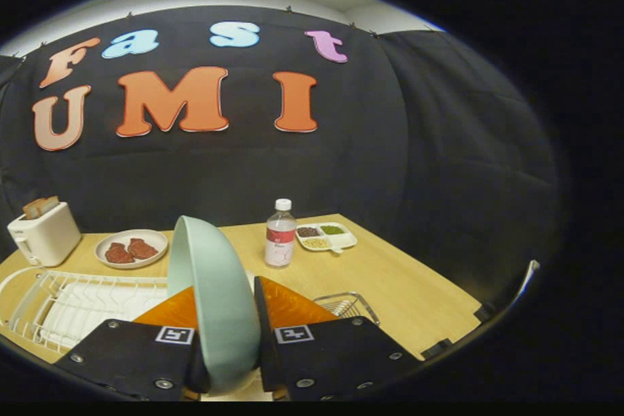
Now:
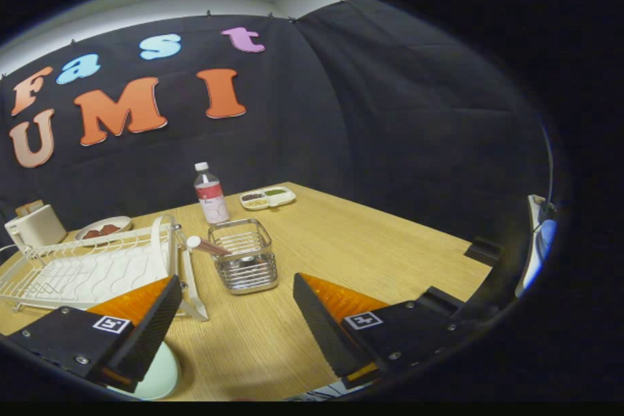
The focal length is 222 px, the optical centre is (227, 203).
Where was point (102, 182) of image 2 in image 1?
[136, 183]
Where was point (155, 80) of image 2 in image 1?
[224, 72]
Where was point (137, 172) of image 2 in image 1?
[181, 179]
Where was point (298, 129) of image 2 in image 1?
[360, 160]
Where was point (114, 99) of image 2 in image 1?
[170, 86]
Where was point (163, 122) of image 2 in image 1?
[224, 125]
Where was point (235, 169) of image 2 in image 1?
[290, 193]
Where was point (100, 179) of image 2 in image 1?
[134, 179]
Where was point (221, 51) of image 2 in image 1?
[302, 53]
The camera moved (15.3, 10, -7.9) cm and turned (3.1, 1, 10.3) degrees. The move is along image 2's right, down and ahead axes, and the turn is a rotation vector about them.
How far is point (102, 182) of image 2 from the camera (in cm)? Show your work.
Same point in image 1: (136, 183)
Lens distortion: too large to triangulate
Estimated depth: about 69.2 cm
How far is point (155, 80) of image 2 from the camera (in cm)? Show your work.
Same point in image 1: (224, 72)
Lens distortion: too large to triangulate
Estimated depth: about 62.2 cm
